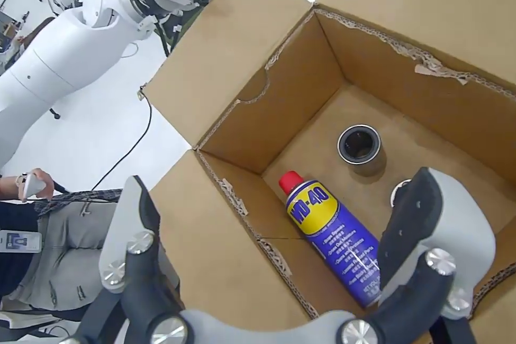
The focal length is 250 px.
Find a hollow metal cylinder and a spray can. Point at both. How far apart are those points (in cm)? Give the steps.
Hollow metal cylinder: pixel (356, 142), depth ≈ 32.7 cm
Spray can: pixel (346, 246), depth ≈ 28.8 cm
Gap across the image ≈ 12.6 cm
Depth gap = 32.7 − 28.8 = 3.9 cm
Straight-line distance = √(gap across the image² + depth gap²) = √(12.6² + 3.9²) = 13.2 cm
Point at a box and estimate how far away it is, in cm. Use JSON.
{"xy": [469, 35], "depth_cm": 18.9}
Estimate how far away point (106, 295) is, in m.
0.075
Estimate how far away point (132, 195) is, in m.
0.102
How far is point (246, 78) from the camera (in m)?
0.312
